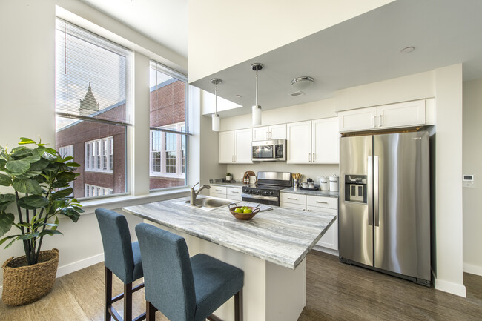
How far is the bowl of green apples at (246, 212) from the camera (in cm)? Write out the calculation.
Opposite edges: (228, 207), (260, 209)
Real size: about 25.9 cm
Apparent size = sqrt((260 - 228)^2 + (209 - 207)^2) = 32 px
Focal length: about 190 px
Depth = focal length * real size / apparent size = 190 * 25.9 / 32 = 153.8 cm
